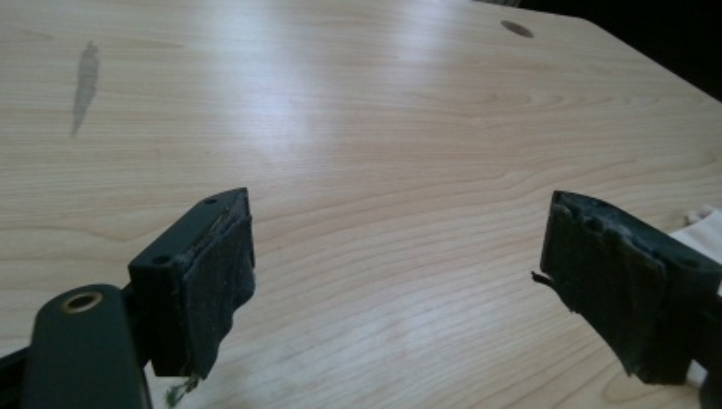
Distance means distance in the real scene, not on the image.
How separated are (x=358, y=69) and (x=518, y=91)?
6.45 inches

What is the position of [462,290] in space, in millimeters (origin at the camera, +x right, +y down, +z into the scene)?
(47, 40, 172)

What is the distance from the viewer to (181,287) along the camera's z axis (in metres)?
0.065

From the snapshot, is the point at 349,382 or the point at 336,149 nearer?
the point at 349,382

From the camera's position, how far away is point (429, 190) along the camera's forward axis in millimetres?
215

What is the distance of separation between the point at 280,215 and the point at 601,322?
13.2 centimetres

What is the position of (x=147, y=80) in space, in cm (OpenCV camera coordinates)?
(-12.5, -7.2, 21.4)

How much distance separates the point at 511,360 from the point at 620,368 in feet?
0.185

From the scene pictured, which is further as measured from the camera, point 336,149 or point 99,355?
point 336,149

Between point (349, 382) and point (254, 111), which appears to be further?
point (254, 111)

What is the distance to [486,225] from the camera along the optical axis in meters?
0.207

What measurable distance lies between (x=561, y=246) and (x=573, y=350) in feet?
0.340

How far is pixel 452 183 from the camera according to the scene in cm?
22.6

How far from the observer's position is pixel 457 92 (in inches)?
12.32

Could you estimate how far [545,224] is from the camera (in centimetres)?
22.4

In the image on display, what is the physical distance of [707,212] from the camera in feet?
0.937

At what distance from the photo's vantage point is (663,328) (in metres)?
0.065

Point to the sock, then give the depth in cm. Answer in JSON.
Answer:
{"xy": [702, 232], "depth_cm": 25.9}
